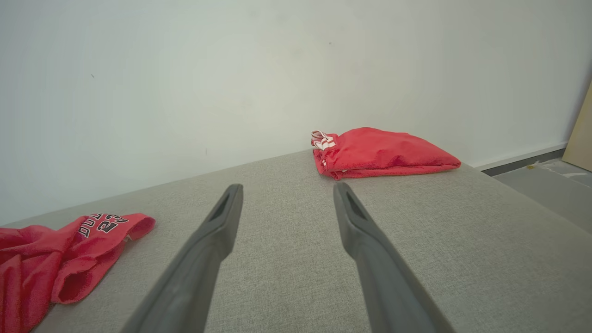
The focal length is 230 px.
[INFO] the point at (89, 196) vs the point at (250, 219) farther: the point at (89, 196)
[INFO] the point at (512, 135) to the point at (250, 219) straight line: 937 mm
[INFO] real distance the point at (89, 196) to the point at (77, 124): 210 mm
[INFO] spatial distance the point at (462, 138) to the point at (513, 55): 262 mm
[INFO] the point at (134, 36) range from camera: 493 mm
